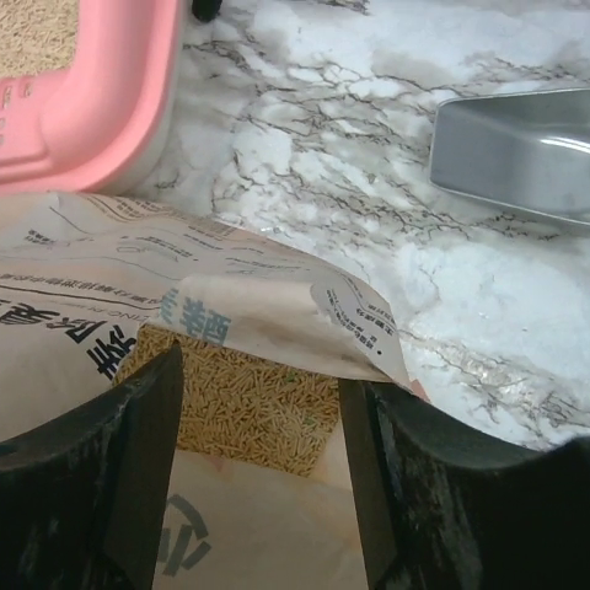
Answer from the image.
(1) Suppose the picture is rotated 270 degrees counterclockwise. Is the litter box at (84, 125) then in the bottom or top half?
Solution: top
(2) Turned upside down by a half turn, would the image show the litter box at (84, 125) in its left half?
Solution: no
